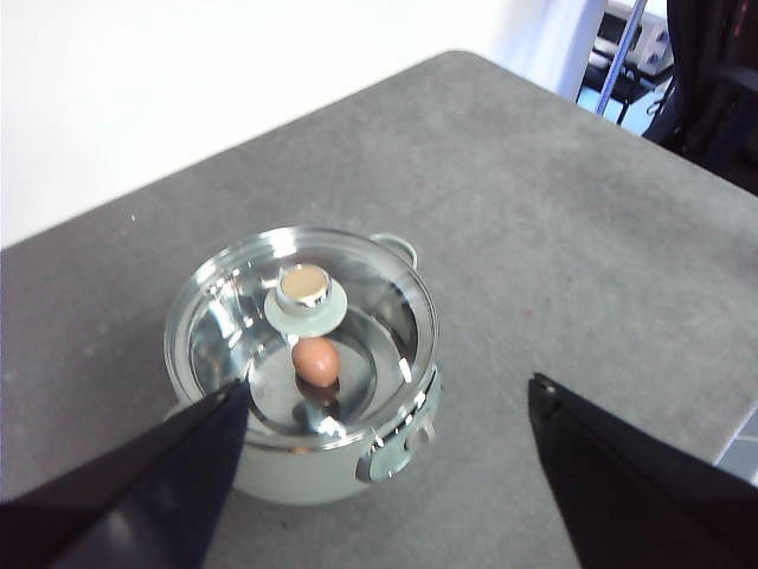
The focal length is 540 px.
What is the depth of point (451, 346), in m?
0.646
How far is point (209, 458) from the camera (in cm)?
10.7
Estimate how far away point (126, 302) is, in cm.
66.8
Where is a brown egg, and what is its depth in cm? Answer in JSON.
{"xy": [314, 355], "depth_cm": 52.9}
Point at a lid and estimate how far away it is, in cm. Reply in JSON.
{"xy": [286, 285], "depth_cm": 44.8}
